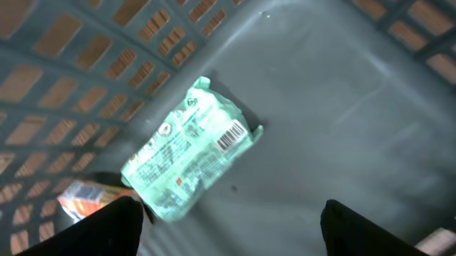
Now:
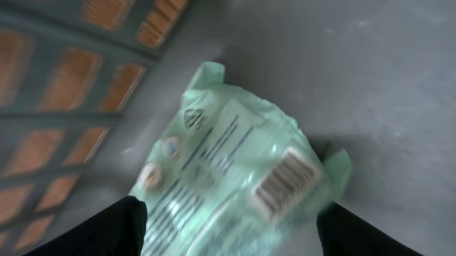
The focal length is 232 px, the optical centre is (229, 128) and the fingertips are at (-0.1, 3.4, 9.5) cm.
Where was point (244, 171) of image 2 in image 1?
[213, 130]
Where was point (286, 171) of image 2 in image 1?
[232, 130]
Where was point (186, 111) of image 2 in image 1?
[188, 98]
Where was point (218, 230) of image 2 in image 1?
[196, 159]
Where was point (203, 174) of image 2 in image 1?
[192, 130]
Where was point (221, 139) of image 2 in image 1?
[204, 114]
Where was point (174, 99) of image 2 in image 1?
[182, 93]
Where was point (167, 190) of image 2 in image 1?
[172, 137]
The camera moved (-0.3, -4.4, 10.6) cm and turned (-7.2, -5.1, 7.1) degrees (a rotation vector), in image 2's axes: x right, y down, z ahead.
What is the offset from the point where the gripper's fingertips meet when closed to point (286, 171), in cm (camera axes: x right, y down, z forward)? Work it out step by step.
In image 1: (232, 130)
Lens distortion: small
With the camera's turn undone = (232, 130) rotated by (7.2, 5.1, -7.1) degrees = (251, 99)
Disparity in y = 99 - 171 = -72 px
Pixels from centre = 99 - 128 = -29 px
Depth = (focal length * move down - pixels from centre * move ahead) / disparity = (232 * (-4.4) - (-29) * 10.6) / (-72) = (-1020.8 - (-307.4)) / (-72) = -713.4 / (-72) = 9.9 cm
Right of the camera = (x - centre x) * depth / focal length = (286 - 229) * 9.9 / 232 = 2.4 cm
Down from the camera = (y - centre y) * depth / focal length = (171 - 128) * 9.9 / 232 = 1.8 cm
From the fingertips = (right, down, depth) - fingertips = (2.4, 1.8, 9.9) - (-0.1, 3.4, 9.5) = (2.5, -1.6, 0.4) cm
Between the fingers? maybe
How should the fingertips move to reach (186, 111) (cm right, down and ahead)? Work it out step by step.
In image 1: (188, 98)
Lens distortion: small
With the camera's turn undone = (188, 98) rotated by (7.2, 5.1, -7.1) degrees = (203, 72)
Disparity in y = 72 - 111 = -39 px
Pixels from centre = 72 - 128 = -56 px
Depth = (focal length * move down - pixels from centre * move ahead) / disparity = (232 * (-4.4) - (-56) * 10.6) / (-39) = (-1020.8 - (-593.6)) / (-39) = -427.2 / (-39) = 11.0 cm
Right of the camera = (x - centre x) * depth / focal length = (186 - 229) * 11.0 / 232 = -2.0 cm
Down from the camera = (y - centre y) * depth / focal length = (111 - 128) * 11.0 / 232 = -0.8 cm
From the fingertips = (right, down, depth) - fingertips = (-2.0, -0.8, 11.0) - (-0.1, 3.4, 9.5) = (-1.9, -4.2, 1.5) cm
Between the fingers? no
